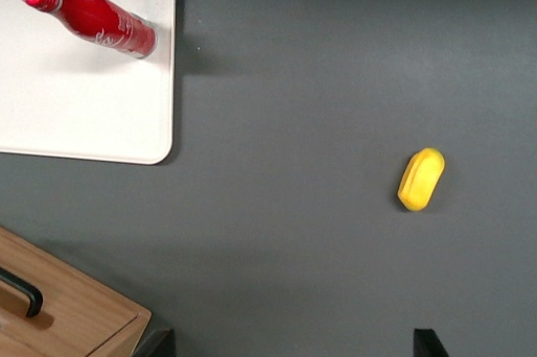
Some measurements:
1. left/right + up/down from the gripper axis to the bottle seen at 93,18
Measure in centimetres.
Move 22.6 cm to the left and 20.9 cm up.
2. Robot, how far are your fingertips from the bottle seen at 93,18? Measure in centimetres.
The gap is 42.6 cm.
